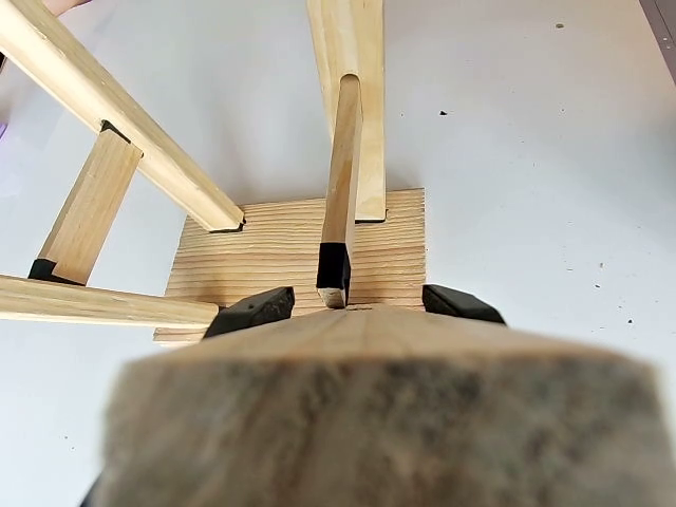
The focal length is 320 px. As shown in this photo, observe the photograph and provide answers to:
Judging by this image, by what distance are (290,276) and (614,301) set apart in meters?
0.223

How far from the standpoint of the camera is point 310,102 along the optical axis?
35.6 centimetres

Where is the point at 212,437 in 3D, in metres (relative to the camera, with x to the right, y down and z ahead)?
(-0.022, 0.026, 0.052)

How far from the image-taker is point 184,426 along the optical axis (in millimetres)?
53

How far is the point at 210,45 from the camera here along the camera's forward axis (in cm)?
43.9

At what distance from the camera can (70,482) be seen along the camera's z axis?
259 millimetres

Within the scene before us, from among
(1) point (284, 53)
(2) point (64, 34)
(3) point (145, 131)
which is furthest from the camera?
(1) point (284, 53)

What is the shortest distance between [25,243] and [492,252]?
0.514 metres

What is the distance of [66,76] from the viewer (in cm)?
14.4

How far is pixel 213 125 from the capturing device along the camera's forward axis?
378 millimetres

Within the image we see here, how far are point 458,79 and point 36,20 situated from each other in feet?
1.045

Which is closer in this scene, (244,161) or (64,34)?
(64,34)

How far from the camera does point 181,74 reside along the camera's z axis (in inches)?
16.95

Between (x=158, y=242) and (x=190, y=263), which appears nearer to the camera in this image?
(x=190, y=263)

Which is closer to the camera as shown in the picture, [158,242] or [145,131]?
[145,131]

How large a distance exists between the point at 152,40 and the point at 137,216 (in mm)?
319

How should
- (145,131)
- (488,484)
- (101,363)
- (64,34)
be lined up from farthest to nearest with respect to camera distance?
(101,363), (145,131), (64,34), (488,484)

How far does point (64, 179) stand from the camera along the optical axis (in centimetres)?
40.6

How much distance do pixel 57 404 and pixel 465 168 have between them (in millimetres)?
423

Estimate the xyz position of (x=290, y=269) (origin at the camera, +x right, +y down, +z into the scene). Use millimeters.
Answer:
(-41, -3, 221)

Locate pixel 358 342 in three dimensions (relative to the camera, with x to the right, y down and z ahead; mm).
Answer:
(2, 14, 65)

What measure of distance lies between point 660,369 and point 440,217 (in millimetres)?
176

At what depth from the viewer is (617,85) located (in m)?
0.279
